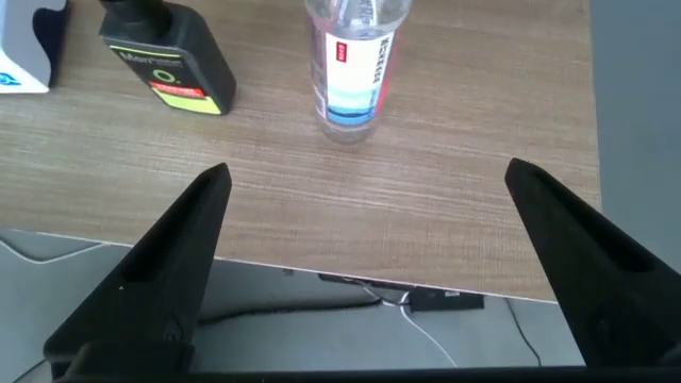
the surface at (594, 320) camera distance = 8.1 cm
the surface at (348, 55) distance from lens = 20.8 cm
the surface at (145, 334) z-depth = 6.5 cm
